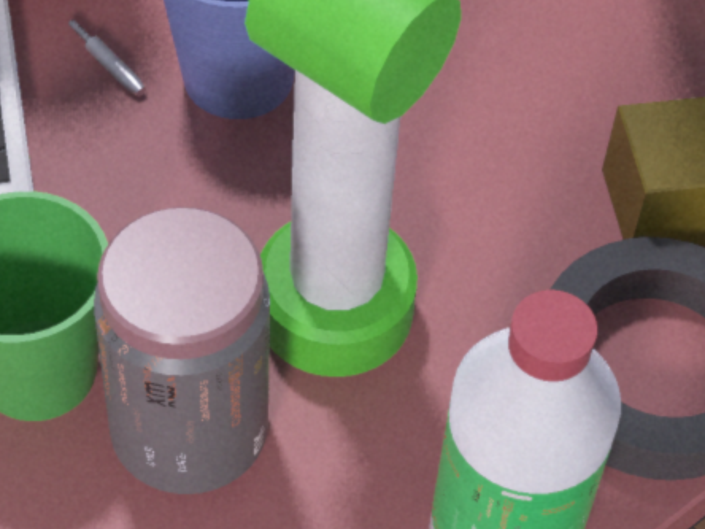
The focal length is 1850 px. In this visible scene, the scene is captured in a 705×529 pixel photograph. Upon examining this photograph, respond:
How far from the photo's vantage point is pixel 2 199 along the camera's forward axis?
0.765 m

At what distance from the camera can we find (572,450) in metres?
0.668

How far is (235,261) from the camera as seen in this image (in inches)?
27.71

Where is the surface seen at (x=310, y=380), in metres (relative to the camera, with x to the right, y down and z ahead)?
(-0.019, 0.051, 0.818)

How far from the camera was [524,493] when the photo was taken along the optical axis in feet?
2.242

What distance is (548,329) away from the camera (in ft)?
2.118

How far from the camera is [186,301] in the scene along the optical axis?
693mm

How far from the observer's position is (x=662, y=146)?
83.6 centimetres

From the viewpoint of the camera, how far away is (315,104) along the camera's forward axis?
68.9 centimetres
